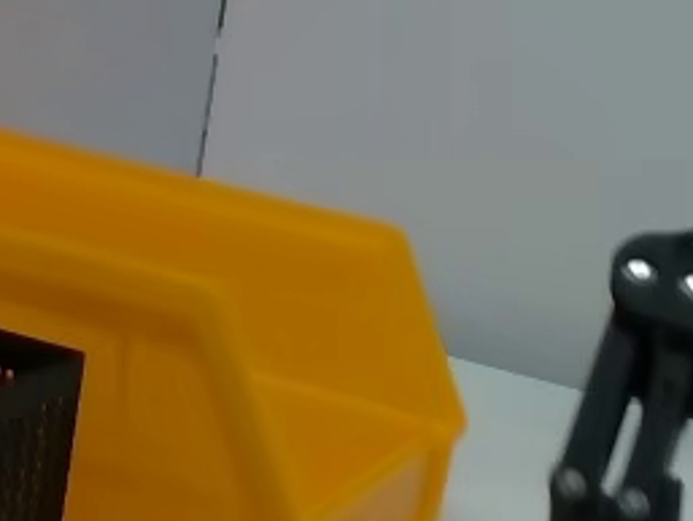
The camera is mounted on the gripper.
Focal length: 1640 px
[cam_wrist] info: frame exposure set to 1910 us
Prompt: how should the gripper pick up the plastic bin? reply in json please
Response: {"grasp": "pinch one of the thin side walls near its top rim", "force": "moderate, so the plastic doesn't flex or slip", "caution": "keep clear of the black mesh item in front of it and lift slowly"}

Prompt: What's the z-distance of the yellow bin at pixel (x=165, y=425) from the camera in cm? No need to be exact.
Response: 44 cm

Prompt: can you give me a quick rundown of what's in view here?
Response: there's a big yellow-orange plastic bin on the left, with part of a black mesh container in front of it at the lower left edge. a black jointed gripper finger comes in on the right, and behind everything is a plain grey-white wall with a dark seam, above a white surface.

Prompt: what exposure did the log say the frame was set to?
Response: 1910 us

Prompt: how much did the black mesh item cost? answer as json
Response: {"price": null, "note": "can't tell the price from a photo"}

